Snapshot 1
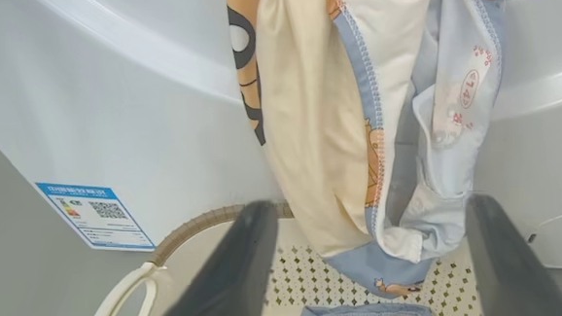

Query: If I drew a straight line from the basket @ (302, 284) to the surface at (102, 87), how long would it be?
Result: 230mm
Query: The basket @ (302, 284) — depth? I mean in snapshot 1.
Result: 434mm
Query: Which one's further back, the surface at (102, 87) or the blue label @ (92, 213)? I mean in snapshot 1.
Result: the blue label @ (92, 213)
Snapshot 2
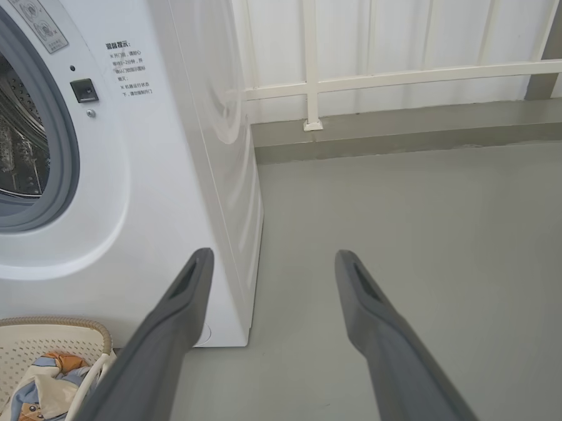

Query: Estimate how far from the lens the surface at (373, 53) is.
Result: 1022mm
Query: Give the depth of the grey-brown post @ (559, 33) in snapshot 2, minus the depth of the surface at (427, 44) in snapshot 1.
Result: 743mm
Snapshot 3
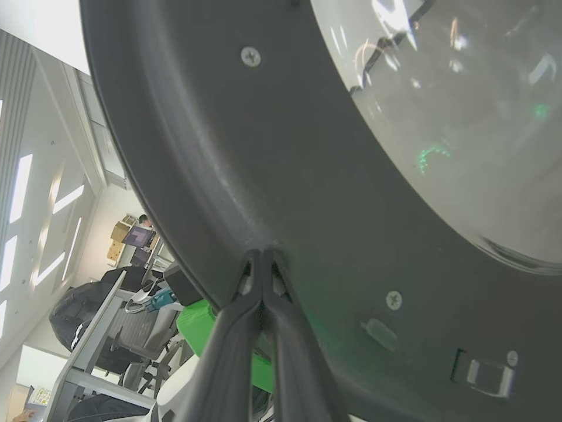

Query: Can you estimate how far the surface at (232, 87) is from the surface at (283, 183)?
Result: 34mm
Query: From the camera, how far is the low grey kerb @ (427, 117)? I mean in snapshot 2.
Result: 1130mm
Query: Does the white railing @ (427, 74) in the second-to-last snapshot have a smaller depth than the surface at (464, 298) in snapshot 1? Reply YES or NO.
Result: NO
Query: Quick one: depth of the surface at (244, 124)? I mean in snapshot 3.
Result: 90mm
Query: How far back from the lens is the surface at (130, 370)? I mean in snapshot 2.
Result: 58mm
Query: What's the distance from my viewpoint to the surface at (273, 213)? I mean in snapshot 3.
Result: 92mm
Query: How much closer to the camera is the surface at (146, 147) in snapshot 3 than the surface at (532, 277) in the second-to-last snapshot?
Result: 519mm
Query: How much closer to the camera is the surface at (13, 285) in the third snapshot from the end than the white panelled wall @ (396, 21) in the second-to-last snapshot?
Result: 445mm
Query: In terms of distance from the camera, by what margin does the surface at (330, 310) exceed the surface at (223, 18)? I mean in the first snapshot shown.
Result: 163mm
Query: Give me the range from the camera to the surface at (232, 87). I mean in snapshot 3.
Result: 90mm
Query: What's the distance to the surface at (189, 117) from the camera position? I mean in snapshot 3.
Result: 86mm
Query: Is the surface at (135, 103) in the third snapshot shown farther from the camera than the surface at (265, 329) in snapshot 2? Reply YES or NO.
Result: NO
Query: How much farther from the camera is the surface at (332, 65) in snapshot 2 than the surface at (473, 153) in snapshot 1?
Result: 807mm
